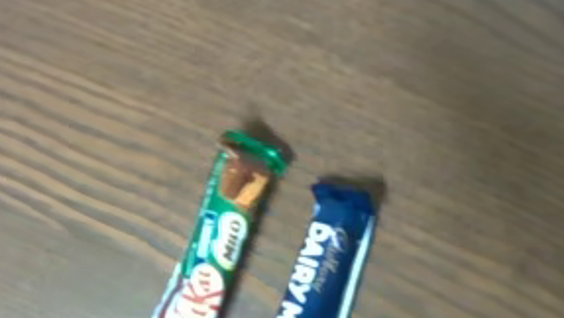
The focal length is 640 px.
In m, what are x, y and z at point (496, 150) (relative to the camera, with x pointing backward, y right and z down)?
(-0.346, 0.120, -0.005)

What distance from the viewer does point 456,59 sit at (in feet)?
1.182

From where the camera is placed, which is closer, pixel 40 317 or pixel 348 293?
pixel 348 293

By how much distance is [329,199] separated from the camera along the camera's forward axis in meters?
0.327

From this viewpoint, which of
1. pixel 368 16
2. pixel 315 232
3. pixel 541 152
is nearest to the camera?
pixel 315 232

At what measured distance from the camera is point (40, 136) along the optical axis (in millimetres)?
370

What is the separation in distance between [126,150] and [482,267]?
0.202 metres

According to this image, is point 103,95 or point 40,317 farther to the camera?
point 103,95

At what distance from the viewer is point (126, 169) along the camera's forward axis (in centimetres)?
36.1

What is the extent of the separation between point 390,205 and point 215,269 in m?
0.099

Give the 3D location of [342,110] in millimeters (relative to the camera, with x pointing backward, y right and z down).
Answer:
(-359, 35, -26)

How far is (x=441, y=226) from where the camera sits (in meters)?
0.338

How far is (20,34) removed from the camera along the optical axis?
0.385m

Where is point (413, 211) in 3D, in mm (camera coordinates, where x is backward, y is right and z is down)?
(-342, 72, 28)

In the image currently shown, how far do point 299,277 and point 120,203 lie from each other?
108mm

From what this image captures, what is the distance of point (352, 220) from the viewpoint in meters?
0.318

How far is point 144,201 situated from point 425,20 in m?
0.186

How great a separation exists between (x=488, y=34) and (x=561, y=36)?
0.043 meters

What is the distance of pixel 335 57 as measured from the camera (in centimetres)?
36.6

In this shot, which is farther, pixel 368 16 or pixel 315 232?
pixel 368 16

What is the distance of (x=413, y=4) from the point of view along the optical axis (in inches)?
14.58

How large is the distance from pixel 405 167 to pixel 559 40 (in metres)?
0.119

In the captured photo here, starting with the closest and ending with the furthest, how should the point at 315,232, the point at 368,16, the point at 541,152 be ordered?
the point at 315,232, the point at 541,152, the point at 368,16
